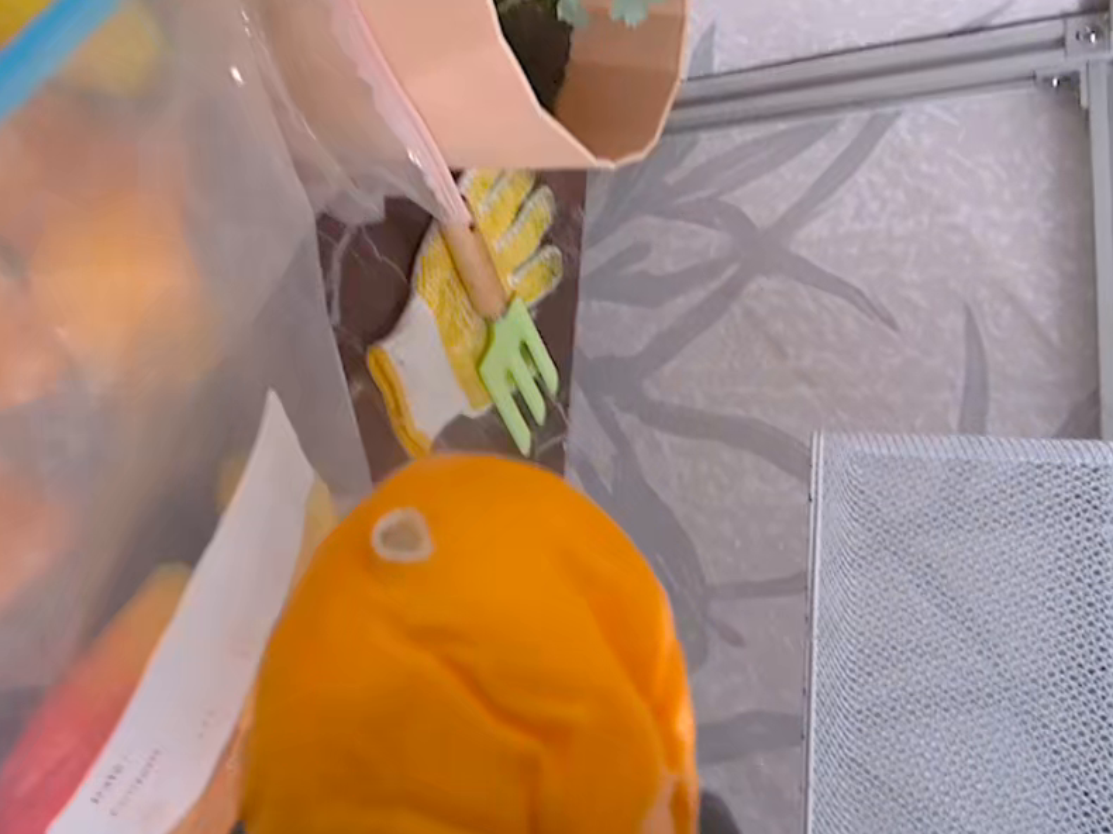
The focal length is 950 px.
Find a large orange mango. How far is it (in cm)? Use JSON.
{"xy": [472, 714], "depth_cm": 7.5}
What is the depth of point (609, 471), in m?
0.793
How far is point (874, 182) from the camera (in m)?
0.727
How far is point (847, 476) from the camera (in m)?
0.594
